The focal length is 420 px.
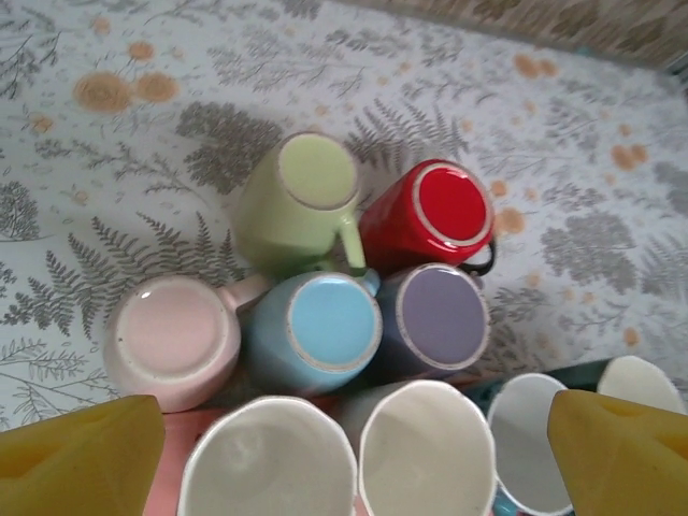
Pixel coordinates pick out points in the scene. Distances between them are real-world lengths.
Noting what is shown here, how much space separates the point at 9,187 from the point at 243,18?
0.261 metres

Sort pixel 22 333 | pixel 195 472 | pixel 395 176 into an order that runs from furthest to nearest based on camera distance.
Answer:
1. pixel 395 176
2. pixel 22 333
3. pixel 195 472

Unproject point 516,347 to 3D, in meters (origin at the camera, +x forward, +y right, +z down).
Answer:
(0.402, 0.163, 0.086)

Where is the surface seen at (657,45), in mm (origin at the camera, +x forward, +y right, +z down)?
(674, 503, -346)

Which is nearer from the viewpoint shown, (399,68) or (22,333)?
(22,333)

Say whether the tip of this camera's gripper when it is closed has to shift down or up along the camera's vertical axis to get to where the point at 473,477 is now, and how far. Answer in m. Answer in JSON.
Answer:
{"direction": "down", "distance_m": 0.089}

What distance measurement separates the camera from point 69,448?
0.068 meters

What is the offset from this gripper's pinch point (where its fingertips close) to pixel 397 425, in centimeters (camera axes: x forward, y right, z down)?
(17.0, 2.9, 7.1)

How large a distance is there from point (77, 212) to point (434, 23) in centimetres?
45.4

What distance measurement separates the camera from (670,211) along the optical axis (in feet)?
1.847

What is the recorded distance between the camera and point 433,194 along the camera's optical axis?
1.035ft

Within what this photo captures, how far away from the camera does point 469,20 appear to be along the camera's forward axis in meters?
0.561

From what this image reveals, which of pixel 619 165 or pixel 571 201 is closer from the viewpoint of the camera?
pixel 571 201

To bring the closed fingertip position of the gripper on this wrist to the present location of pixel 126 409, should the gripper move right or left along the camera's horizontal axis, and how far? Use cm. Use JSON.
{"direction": "left", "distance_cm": 4.6}

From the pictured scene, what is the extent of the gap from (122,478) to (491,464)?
0.683 feet

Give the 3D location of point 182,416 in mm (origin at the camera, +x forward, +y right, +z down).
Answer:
(275, -109, 104)

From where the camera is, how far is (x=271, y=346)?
23.7 centimetres

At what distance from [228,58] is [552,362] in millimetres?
429

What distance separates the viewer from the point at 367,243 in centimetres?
36.5

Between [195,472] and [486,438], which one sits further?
[486,438]

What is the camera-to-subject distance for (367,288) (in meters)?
0.258

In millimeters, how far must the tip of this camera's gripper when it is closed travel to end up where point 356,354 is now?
142

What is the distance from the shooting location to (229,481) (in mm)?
272

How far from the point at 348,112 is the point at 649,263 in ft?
1.354

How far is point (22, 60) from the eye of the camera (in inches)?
12.74

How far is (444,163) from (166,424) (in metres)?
0.273

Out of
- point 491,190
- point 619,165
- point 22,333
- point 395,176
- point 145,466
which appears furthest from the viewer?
point 619,165
